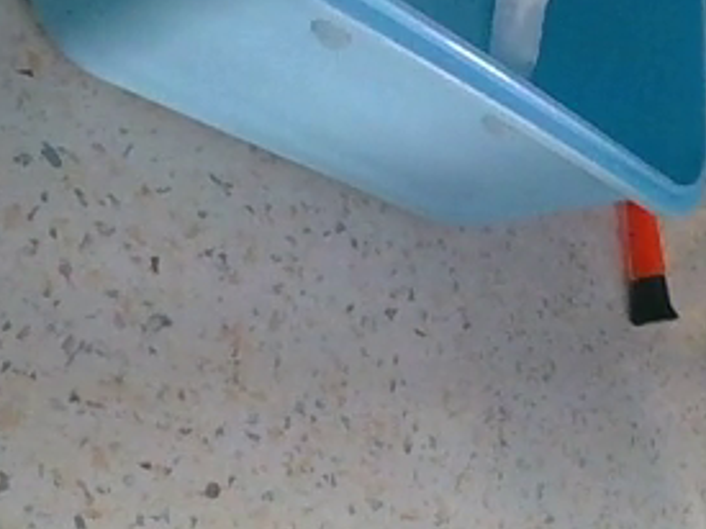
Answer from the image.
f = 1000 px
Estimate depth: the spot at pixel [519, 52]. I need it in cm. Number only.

18.2

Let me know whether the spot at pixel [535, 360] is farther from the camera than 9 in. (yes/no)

yes

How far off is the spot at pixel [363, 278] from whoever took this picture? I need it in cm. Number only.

25.2

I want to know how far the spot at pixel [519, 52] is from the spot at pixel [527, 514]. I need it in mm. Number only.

155

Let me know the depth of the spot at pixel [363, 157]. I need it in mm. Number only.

225

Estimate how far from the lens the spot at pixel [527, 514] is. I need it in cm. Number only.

28.7

